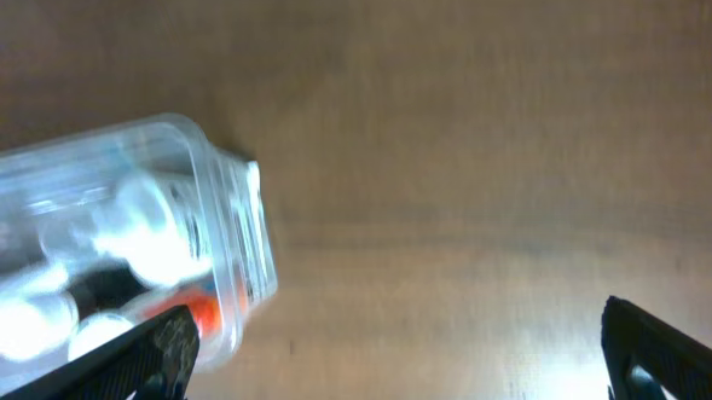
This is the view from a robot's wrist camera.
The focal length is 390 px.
remaining TCP advance to the white squeeze bottle located at (143, 229)? Reply in plain English.
=> 10.3 cm or so.
The white squeeze bottle located at (143, 229): left or right of the hand? Reply in plain English.
=> The white squeeze bottle located at (143, 229)? left.
